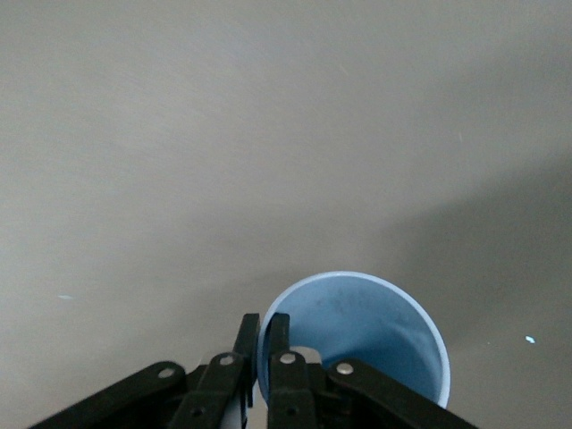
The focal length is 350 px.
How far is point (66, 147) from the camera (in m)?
0.282
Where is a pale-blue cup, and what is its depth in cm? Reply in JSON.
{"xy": [357, 335], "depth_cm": 18.3}
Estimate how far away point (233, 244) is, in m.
0.282
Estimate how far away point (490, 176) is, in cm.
22.2
